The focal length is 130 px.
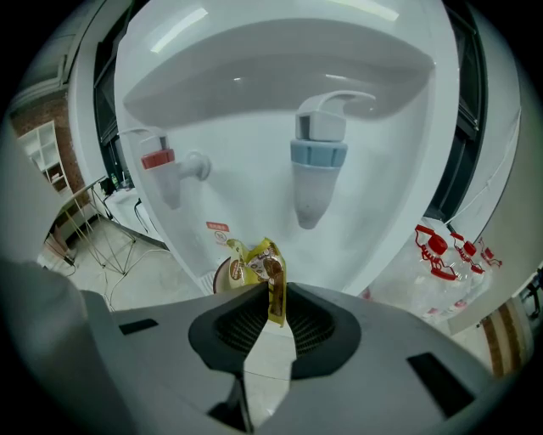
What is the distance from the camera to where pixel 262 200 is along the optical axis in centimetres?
12.6

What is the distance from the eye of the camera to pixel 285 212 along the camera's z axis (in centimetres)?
12.7

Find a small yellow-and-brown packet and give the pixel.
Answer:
[261, 271]

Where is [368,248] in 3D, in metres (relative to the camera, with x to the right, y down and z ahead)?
(0.096, 0.029, 0.108)

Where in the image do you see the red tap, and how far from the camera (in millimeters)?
(163, 161), 72 millimeters

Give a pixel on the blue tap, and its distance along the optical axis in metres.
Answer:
(318, 155), 0.047 metres

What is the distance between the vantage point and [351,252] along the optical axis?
0.415 ft

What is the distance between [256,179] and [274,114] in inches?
2.25

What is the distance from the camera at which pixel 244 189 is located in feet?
0.41

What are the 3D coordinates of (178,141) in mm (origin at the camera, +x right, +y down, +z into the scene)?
(-100, -83, 108)

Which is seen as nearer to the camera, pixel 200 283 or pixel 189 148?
pixel 189 148

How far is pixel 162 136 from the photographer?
66 millimetres

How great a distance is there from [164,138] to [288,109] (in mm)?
94

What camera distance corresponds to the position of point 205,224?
166 millimetres

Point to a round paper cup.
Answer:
(222, 276)

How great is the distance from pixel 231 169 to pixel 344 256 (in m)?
0.15

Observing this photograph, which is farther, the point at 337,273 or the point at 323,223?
the point at 337,273

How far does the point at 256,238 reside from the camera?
15.5 cm

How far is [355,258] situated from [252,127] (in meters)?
0.17

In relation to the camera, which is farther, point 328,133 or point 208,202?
point 208,202

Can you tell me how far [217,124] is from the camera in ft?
0.31

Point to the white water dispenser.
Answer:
[281, 101]
